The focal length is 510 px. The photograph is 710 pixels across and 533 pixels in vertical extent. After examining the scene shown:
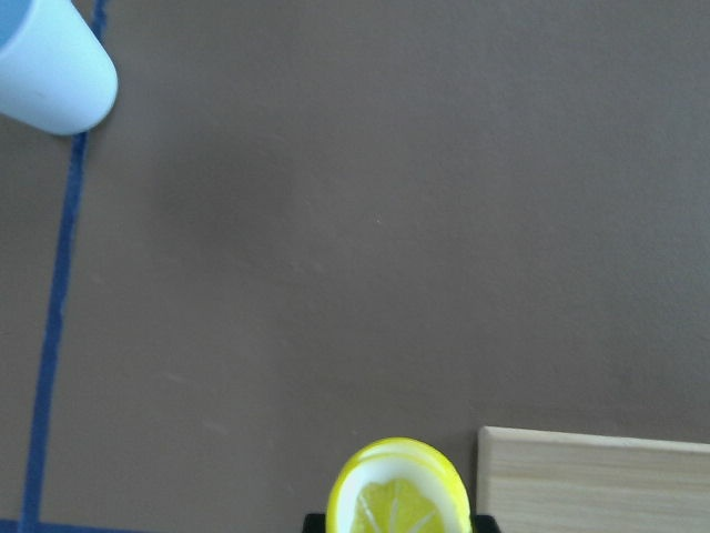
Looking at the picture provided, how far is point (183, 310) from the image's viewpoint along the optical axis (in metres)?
0.278

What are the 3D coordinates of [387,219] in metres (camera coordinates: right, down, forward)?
(0.017, -0.025, 0.278)

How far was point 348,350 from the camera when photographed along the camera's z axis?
0.268m

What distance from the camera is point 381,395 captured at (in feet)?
0.865

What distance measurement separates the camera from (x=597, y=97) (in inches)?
11.02

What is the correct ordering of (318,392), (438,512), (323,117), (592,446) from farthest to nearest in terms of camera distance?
1. (323,117)
2. (318,392)
3. (592,446)
4. (438,512)

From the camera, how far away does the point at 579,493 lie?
0.234 meters

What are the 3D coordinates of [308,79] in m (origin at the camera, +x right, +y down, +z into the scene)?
(-0.027, -0.106, 0.293)

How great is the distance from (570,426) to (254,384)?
6.35 inches

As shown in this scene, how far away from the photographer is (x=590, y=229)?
0.269 metres

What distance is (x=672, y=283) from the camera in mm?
262

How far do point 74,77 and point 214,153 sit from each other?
0.251 ft

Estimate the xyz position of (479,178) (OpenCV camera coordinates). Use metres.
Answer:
(0.067, -0.047, 0.278)

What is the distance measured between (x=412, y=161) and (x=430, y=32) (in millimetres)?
77

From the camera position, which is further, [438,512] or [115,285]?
[115,285]

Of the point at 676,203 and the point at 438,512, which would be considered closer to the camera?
the point at 438,512

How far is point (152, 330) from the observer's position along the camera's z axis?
0.278 metres

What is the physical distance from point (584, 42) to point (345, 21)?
0.135m

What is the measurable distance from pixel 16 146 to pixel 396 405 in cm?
26.4

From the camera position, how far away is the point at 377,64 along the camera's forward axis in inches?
11.49

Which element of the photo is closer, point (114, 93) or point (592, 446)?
point (592, 446)

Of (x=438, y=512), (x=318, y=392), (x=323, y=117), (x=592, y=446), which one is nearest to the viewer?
(x=438, y=512)

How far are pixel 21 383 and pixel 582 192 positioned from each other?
0.320 metres
